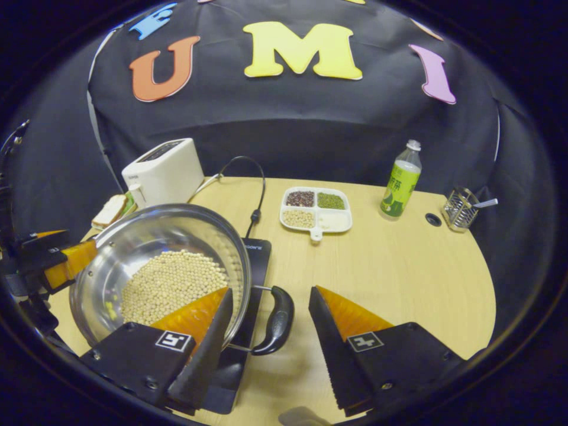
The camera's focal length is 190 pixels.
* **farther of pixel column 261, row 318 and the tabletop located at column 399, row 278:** the tabletop located at column 399, row 278
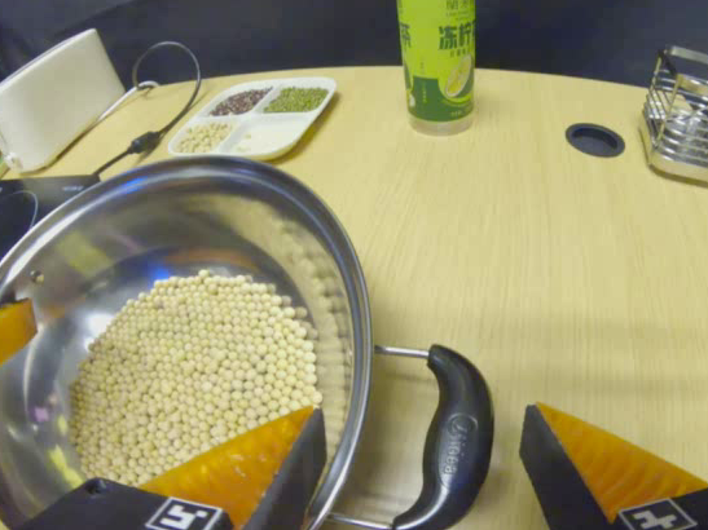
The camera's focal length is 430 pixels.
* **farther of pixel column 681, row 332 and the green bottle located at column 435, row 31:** the green bottle located at column 435, row 31
